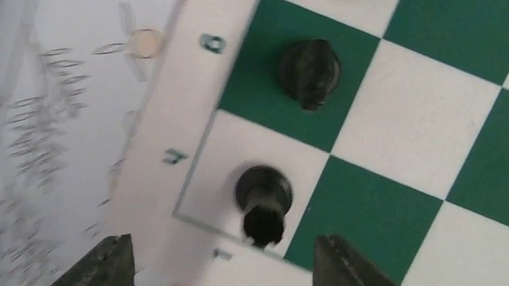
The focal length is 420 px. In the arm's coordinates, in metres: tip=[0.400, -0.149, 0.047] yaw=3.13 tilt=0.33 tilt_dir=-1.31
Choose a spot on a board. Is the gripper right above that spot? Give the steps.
Board: pixel (450, 164)
Spot straight below the gripper: (233, 202)
Gap right in the image ≈ 0.064 m
Gap up in the image ≈ 0.012 m
Image right, in the arm's axes = (cos(yaw), sin(yaw)) = (cos(3.13), sin(3.13)) = (-1.000, 0.012)
Image up, in the arm's axes = (-sin(yaw), cos(yaw)) = (-0.012, -1.000)
Move = gap right * image right + gap up * image up = 0.064 * (-1.000, 0.012) + 0.012 * (-0.012, -1.000) = (-0.064, -0.011) m
Target = tip + move = (0.400, -0.149) + (-0.064, -0.011) = (0.336, -0.160) m
Length of the move = sqrt((-0.064)^2 + (-0.011)^2) = 0.065 m
Lined up (within 0.02 m)? 0.065 >= 0.02, so no
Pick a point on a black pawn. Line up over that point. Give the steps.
Black pawn: pixel (262, 186)
Spot straight below the gripper: (233, 202)
Gap right in the image ≈ 0.009 m
Gap up in the image ≈ 0.007 m
Image right, in the arm's axes = (cos(yaw), sin(yaw)) = (cos(3.13), sin(3.13)) = (-1.000, 0.012)
Image up, in the arm's axes = (-sin(yaw), cos(yaw)) = (-0.012, -1.000)
Move = gap right * image right + gap up * image up = 0.009 * (-1.000, 0.012) + 0.007 * (-0.012, -1.000) = (-0.009, -0.007) m
Target = tip + move = (0.400, -0.149) + (-0.009, -0.007) = (0.391, -0.156) m
Length of the move = sqrt((-0.009)^2 + (-0.007)^2) = 0.011 m
Lined up to begin with (within 0.02 m)? 0.011 < 0.02, so yes
